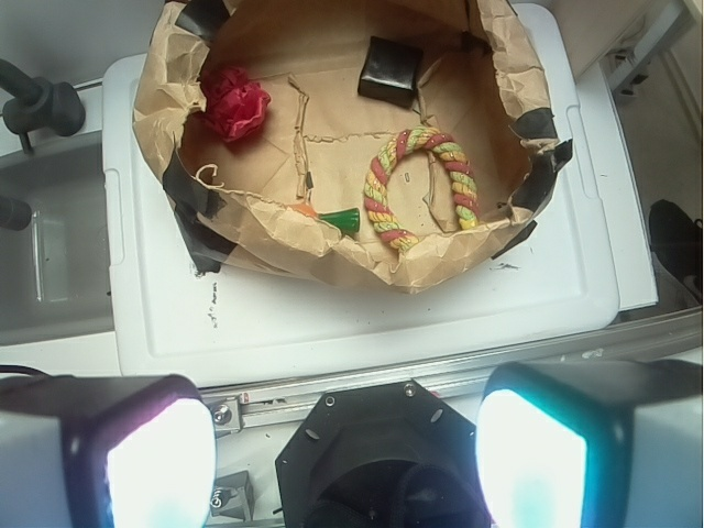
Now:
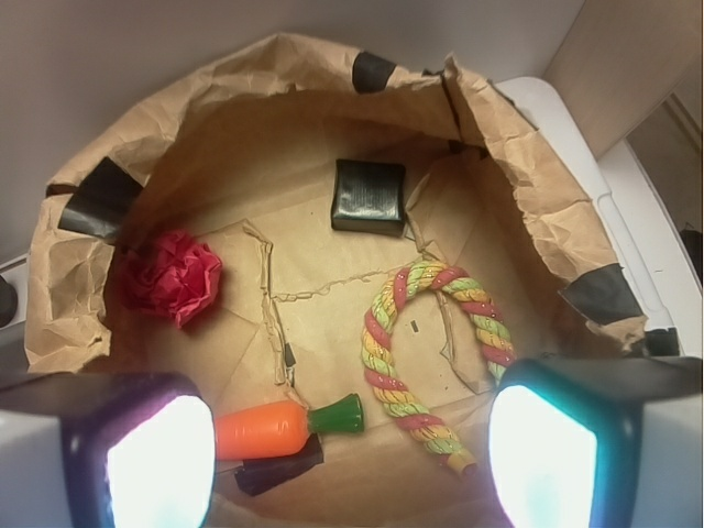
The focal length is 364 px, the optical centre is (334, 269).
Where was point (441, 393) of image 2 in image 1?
[418, 227]
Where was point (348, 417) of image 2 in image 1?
[348, 219]
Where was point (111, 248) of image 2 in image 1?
[207, 49]
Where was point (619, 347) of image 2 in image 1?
[537, 151]
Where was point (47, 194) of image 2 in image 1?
[166, 1]
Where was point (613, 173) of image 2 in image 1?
[586, 95]
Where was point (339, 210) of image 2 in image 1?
[366, 75]
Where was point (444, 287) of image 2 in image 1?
[435, 148]
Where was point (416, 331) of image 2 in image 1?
[407, 181]
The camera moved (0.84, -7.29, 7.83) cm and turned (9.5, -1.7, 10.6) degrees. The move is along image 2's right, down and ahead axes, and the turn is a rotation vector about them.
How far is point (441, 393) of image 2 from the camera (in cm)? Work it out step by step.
In image 1: (418, 227)
Lens distortion: small
Corrected for the turn = (418, 227) rotated by (-9.5, 1.7, -10.6) degrees = (425, 271)
Disparity in y = 271 − 393 = -122 px
Pixels from centre = 271 − 269 = 2 px
Depth = (focal length × move down − pixels from centre × move ahead) / disparity = (364 × (-7.29) − 2 × 7.83) / (-122) = (-2653.56 − 15.66) / (-122) = -2669.22 / (-122) = 21.9 cm
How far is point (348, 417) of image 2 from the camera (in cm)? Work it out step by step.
In image 1: (348, 219)
Lens distortion: small
Corrected for the turn = (348, 219) rotated by (-9.5, 1.7, -10.6) degrees = (355, 277)
Disparity in y = 277 − 417 = -140 px
Pixels from centre = 277 − 269 = 8 px
Depth = (focal length × move down − pixels from centre × move ahead) / disparity = (364 × (-7.29) − 8 × 7.83) / (-140) = (-2653.56 − 62.64) / (-140) = -2716.2 / (-140) = 19.4 cm
